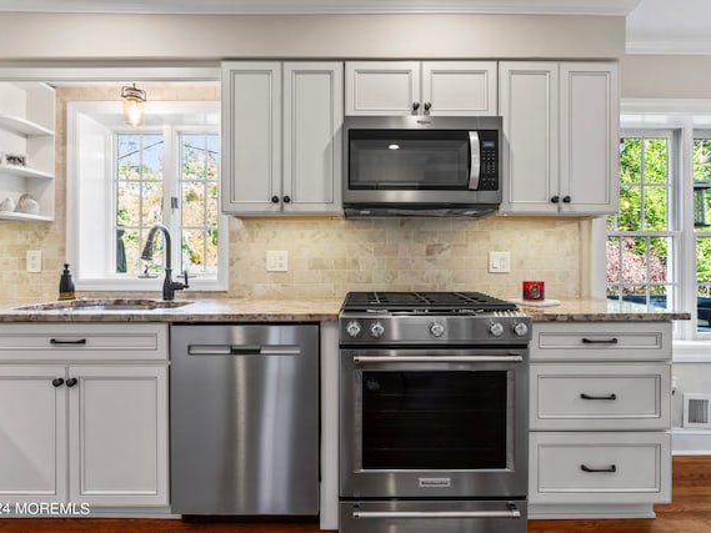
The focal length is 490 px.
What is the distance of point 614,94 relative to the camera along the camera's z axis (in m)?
2.41

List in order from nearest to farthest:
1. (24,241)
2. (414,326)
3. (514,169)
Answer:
(414,326)
(514,169)
(24,241)

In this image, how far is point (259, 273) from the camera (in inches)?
110

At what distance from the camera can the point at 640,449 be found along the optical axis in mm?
2080

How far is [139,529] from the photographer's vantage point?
2122mm

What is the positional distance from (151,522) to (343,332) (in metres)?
1.23

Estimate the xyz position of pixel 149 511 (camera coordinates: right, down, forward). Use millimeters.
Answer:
(-917, 1091, 2178)

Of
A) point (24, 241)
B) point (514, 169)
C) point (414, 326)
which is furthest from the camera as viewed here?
point (24, 241)

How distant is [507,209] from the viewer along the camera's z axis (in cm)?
242

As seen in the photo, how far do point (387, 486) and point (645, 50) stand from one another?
2.87 meters

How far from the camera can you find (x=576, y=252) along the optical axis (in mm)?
2776

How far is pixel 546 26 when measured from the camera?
2415mm

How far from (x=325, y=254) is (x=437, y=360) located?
3.47 feet

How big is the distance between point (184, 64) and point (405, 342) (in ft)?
5.94

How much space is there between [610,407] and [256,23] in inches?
96.7

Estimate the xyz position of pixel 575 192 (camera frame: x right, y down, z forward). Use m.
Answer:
(1.11, -0.37, 2.42)

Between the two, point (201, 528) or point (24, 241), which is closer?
point (201, 528)

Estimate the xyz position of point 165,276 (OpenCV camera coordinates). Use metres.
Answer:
(-1.03, 0.05, 2.65)

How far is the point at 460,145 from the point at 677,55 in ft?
5.56

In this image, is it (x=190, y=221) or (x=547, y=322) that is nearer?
(x=547, y=322)

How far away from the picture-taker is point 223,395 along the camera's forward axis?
2070 mm

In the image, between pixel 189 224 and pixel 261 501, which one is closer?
pixel 261 501

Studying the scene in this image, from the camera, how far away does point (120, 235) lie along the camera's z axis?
302cm
